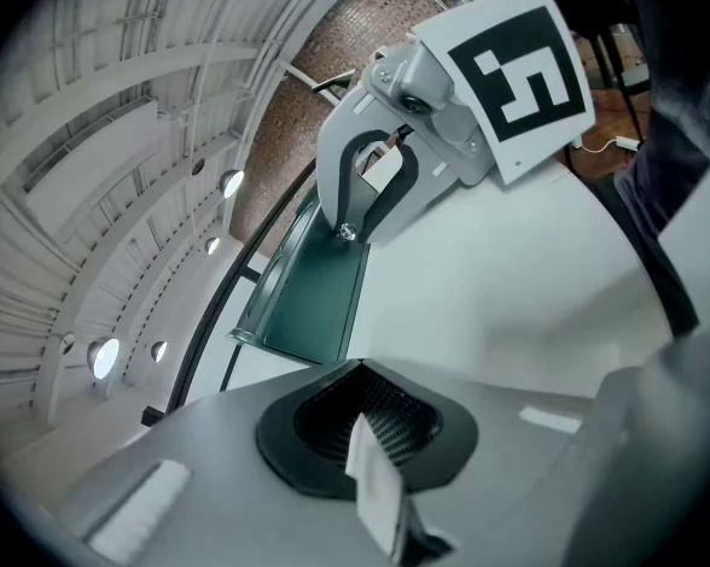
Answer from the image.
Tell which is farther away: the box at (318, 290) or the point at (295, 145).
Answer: point at (295, 145)
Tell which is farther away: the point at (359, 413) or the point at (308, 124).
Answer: point at (308, 124)
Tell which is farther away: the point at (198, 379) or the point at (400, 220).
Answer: point at (198, 379)
